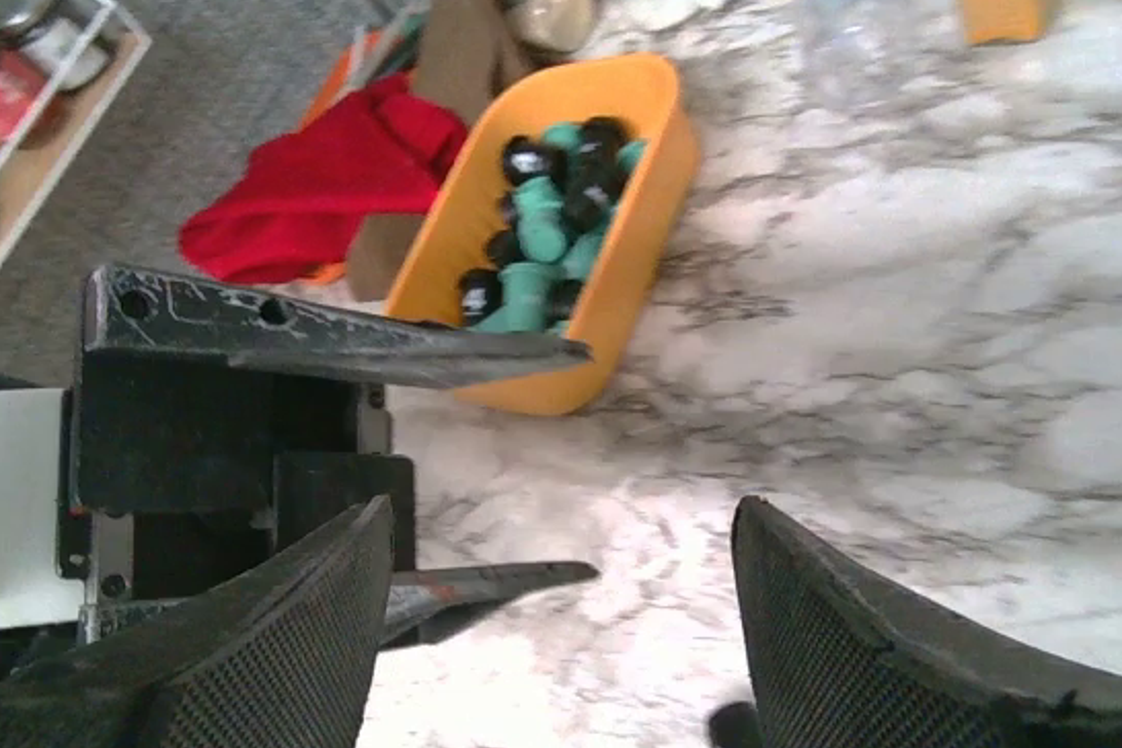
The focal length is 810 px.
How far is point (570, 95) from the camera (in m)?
0.549
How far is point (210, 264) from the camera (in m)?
0.644
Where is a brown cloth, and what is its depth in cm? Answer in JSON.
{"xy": [471, 56], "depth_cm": 63.6}
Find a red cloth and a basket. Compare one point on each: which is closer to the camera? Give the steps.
Red cloth: at (379, 153), depth ≈ 63.8 cm
Basket: at (631, 87), depth ≈ 52.0 cm
Compare the depths: 52.0 < 63.8
Closer to the camera: basket
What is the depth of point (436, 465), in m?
0.541
